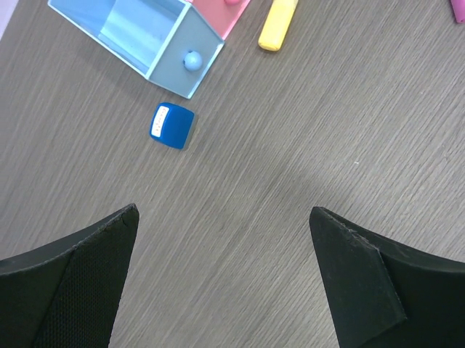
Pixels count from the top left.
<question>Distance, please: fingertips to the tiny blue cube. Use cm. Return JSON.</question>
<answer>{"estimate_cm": 15.7}</answer>
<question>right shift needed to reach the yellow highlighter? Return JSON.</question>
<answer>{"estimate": true}</answer>
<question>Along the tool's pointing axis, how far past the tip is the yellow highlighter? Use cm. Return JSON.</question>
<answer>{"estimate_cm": 19.5}</answer>
